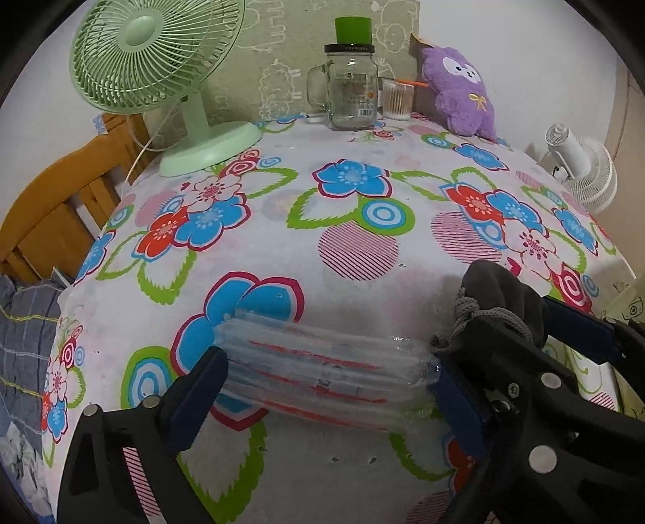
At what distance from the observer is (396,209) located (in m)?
0.189

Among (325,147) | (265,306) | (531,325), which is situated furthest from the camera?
(325,147)

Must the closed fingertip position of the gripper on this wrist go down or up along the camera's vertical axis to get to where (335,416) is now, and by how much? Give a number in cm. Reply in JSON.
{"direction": "down", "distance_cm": 2.6}

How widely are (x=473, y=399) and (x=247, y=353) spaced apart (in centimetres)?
10.1

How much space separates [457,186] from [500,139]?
324mm

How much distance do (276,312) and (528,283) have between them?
0.177 metres

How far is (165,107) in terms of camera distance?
310 mm

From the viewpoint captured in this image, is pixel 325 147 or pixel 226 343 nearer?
pixel 226 343

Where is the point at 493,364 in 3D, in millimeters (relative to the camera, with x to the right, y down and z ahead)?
(57, 28, 67)

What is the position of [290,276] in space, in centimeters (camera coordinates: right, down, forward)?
(-2.1, -0.3, 15.2)

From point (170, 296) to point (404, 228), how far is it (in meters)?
0.175

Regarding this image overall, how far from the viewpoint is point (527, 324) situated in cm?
8.6

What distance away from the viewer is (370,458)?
0.287 feet

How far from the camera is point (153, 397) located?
6.3cm

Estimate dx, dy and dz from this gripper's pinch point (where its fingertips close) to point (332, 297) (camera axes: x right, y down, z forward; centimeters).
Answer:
(0.5, -2.6, 1.0)

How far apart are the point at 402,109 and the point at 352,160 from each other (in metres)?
0.231

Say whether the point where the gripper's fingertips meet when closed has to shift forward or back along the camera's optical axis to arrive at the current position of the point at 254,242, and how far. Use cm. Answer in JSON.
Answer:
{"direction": "forward", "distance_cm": 4.3}

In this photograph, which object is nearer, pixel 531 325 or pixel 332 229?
pixel 531 325

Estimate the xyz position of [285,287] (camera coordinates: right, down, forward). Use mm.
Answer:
(-24, 3, 147)

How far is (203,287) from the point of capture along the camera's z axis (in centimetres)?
15.0

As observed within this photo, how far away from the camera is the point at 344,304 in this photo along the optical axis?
0.137m

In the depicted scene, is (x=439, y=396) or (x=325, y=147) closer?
(x=439, y=396)

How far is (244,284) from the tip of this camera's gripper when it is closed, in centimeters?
6.3

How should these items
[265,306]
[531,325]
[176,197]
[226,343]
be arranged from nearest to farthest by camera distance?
[531,325]
[226,343]
[265,306]
[176,197]

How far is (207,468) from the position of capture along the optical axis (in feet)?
0.273

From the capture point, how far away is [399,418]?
97 millimetres

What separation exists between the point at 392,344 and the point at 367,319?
2.0 cm
